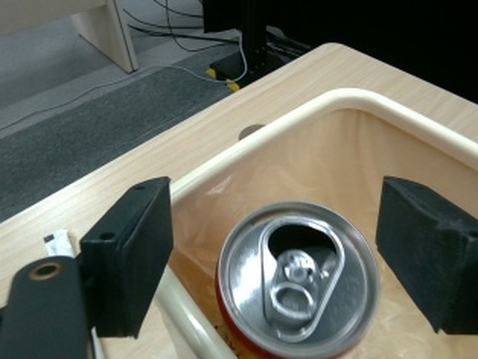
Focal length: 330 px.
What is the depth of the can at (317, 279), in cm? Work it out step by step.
Actual span ~ 5.2 cm
Endpoints: (216, 279), (378, 279)
Span in the image = 378 - 216 = 162 px
Distance from the camera = focal length * actual span / span in the image = 330 * 5.2 / 162 = 10.6 cm
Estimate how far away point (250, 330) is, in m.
0.10
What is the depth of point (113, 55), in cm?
161.6
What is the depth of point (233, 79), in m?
1.53
